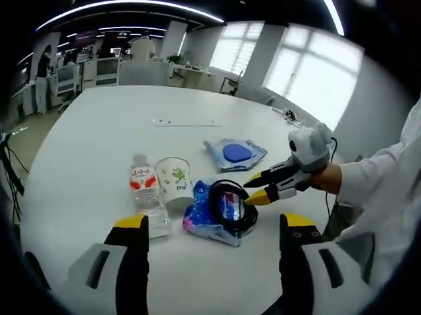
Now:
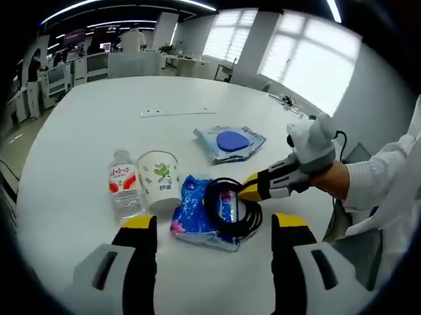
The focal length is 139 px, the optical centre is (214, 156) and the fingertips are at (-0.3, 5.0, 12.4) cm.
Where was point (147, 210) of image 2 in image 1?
[164, 206]
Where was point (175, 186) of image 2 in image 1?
[189, 187]
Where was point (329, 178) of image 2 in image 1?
[325, 176]
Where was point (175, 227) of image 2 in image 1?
[187, 222]
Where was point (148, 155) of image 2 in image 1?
[166, 160]
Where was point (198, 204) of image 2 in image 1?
[206, 204]
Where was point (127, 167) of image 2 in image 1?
[148, 169]
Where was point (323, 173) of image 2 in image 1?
[320, 172]
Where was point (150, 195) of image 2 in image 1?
[168, 193]
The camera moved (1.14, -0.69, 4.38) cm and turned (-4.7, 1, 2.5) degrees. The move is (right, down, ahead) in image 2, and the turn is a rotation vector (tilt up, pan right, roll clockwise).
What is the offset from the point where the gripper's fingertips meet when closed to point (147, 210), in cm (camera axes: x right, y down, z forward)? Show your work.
Same point in image 1: (164, 206)
Lens distortion: too large to triangulate
Estimated depth ~ 16.2 cm
Right of the camera ~ -9.1 cm
Down from the camera ~ 7.3 cm
From the fingertips = (right, down, depth) - fingertips = (-9.1, 7.3, 16.2) - (-0.3, 5.0, 12.4) = (-8.8, 2.3, 3.8) cm
Is that point where the fingertips would close? no
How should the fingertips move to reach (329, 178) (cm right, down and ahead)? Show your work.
Same point in image 1: (325, 176)
Lens distortion: too large to triangulate
Estimated depth ~ 15.2 cm
Right of the camera ~ 17.1 cm
Down from the camera ~ 3.4 cm
From the fingertips = (right, down, depth) - fingertips = (17.1, 3.4, 15.2) - (-0.3, 5.0, 12.4) = (17.4, -1.6, 2.8) cm
Is that point where the fingertips would close? no
